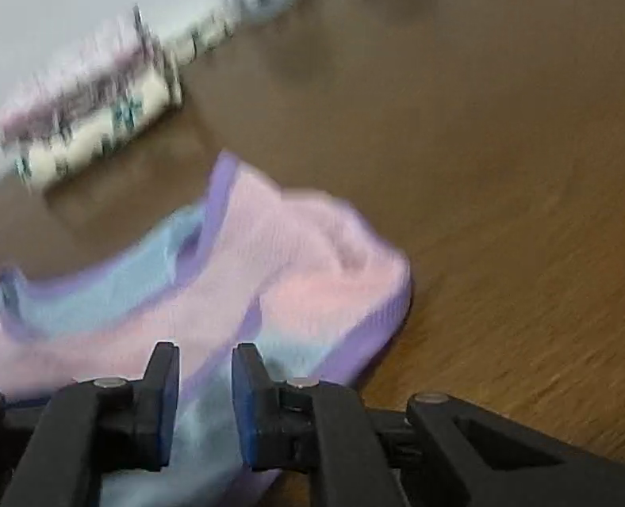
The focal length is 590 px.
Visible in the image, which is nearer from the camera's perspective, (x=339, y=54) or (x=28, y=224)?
(x=339, y=54)

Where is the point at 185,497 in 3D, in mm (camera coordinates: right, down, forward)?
(-32, 67, 149)

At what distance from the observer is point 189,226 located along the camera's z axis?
285 mm

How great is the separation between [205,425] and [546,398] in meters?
0.10

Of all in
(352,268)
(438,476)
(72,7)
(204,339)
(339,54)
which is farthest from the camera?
(72,7)

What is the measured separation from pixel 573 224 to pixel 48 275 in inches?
12.55

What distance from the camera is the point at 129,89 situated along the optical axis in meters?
0.49

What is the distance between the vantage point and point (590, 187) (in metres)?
0.20

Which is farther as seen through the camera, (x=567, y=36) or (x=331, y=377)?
(x=567, y=36)

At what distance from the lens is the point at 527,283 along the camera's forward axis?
0.18m

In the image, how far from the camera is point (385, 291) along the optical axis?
19.3cm

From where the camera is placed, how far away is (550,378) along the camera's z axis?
154mm

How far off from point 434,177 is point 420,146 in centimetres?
3.0

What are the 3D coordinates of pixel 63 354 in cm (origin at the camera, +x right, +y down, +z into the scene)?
(-11.6, 5.0, 26.1)

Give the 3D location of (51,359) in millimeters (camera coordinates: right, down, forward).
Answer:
(-125, 53, 264)

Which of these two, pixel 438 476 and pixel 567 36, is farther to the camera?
pixel 567 36

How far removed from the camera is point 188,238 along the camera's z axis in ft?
0.94

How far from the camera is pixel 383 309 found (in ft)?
0.62

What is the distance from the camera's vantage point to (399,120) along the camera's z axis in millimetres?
305

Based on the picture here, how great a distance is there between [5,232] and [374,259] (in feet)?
1.36

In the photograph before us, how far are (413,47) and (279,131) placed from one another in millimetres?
106

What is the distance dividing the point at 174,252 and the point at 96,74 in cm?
27.0

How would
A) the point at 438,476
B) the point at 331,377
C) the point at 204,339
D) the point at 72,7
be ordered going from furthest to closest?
the point at 72,7
the point at 204,339
the point at 331,377
the point at 438,476
